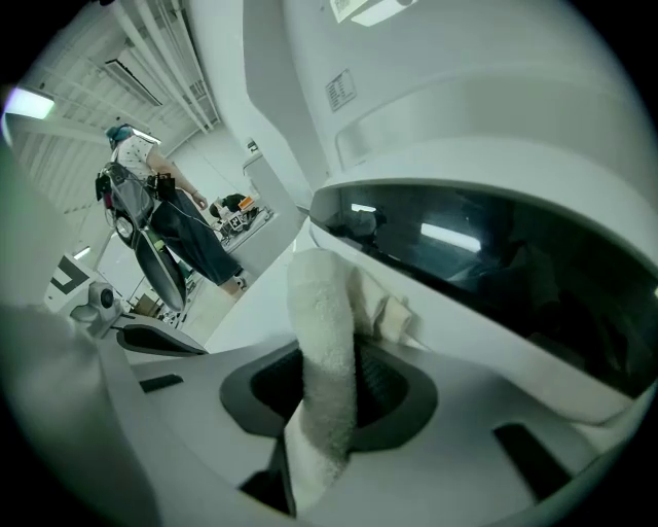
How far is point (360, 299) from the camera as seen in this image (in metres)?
0.091

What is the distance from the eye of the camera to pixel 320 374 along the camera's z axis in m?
0.072

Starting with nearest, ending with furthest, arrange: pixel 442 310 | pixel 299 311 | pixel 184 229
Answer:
pixel 442 310 < pixel 299 311 < pixel 184 229

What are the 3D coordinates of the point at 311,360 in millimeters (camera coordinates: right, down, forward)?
(-9, 55, 75)

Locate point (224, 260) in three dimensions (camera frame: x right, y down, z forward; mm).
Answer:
(-582, 15, 784)

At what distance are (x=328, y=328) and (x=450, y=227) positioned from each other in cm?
8.1

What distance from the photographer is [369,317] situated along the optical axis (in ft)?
0.290

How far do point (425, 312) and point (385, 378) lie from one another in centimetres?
4.0

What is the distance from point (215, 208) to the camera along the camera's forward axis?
1380mm

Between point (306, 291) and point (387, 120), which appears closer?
point (306, 291)

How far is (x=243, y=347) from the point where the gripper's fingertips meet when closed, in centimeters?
14.4

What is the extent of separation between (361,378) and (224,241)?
1.022m

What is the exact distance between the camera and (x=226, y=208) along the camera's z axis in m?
1.364

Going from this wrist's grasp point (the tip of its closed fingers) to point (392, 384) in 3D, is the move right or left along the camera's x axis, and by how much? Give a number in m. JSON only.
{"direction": "right", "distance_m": 0.036}

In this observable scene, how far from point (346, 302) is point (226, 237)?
1.004 meters

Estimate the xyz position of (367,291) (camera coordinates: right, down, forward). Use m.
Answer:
(0.024, 0.021, 0.093)

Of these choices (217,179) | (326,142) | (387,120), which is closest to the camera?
(387,120)

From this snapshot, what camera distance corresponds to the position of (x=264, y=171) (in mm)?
720

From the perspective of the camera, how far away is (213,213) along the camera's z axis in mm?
1398

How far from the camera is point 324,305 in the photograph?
0.284 feet

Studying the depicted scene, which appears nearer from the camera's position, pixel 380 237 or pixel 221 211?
pixel 380 237

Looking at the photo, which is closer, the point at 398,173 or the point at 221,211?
the point at 398,173

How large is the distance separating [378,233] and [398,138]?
0.373 feet

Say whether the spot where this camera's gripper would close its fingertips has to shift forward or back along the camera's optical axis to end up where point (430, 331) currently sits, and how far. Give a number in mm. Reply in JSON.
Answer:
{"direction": "back", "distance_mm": 34}

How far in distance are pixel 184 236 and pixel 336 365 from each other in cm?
97.5

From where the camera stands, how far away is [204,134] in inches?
101.32

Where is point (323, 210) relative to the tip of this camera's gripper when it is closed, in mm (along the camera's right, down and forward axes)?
(2, -107, 63)
